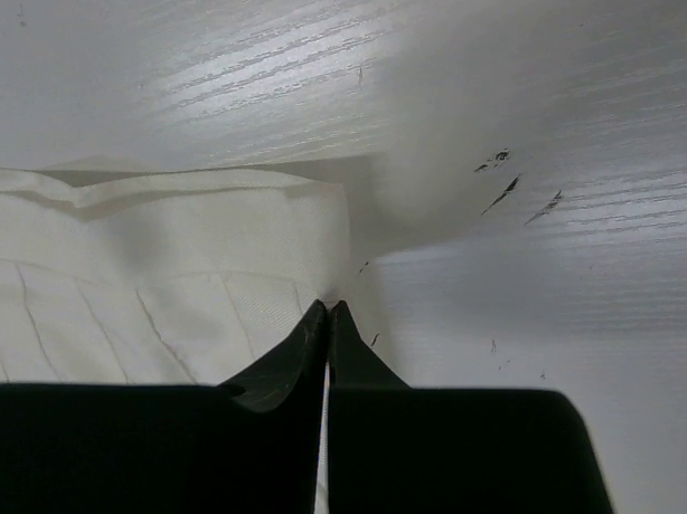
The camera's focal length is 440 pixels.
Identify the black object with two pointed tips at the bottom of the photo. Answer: It is a gripper with two jaws.
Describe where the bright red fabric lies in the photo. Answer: The fabric is white or cream, not red; it's on the left.
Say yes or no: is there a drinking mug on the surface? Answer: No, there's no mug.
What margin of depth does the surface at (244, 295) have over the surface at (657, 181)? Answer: approx. 5.6 centimeters
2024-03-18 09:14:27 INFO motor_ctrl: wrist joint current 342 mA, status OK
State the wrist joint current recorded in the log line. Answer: 342 mA
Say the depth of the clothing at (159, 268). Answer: approx. 18.2 centimeters
